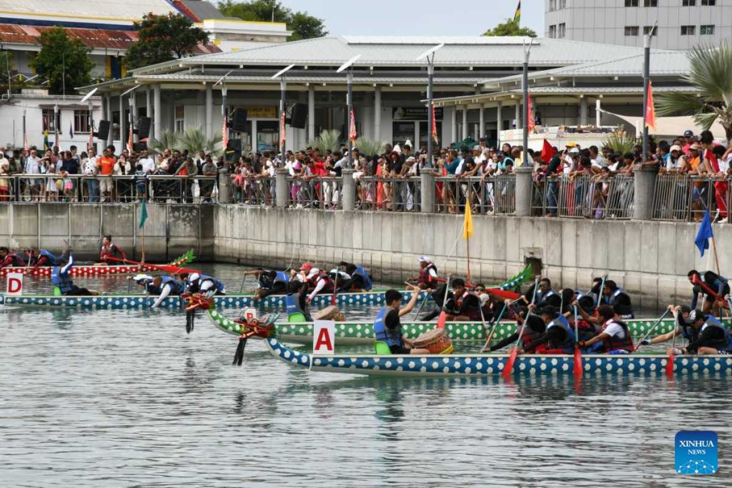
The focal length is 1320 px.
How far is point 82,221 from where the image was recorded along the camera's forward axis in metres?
51.1

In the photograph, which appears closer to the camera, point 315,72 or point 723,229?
point 723,229

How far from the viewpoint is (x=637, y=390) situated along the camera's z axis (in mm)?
23844

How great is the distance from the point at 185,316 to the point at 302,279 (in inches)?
132

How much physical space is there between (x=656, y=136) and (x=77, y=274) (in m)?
20.2

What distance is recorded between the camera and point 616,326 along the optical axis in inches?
1005

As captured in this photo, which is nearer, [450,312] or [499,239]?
[450,312]

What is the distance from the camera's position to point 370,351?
2900 cm

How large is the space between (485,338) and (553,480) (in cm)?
1209

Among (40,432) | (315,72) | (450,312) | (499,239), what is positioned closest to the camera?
(40,432)

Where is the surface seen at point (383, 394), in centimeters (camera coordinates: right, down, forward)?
(31, 273, 2388)

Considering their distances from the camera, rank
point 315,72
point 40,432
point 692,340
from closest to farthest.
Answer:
point 40,432 → point 692,340 → point 315,72

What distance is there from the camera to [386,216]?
41.9m

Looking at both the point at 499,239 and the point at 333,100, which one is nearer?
the point at 499,239

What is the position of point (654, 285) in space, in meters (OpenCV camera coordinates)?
(6.88, 1.00, 31.34)

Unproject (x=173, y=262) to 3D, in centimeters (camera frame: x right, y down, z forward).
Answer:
(-727, 70, 4959)

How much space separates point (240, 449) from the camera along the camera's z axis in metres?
19.6

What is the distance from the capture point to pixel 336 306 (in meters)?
32.6

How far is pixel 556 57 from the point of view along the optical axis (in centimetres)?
6500

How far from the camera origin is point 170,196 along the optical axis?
51656 millimetres

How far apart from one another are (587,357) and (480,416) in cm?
400

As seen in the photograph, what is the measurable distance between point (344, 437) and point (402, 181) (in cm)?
2092

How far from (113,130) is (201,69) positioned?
14198 mm
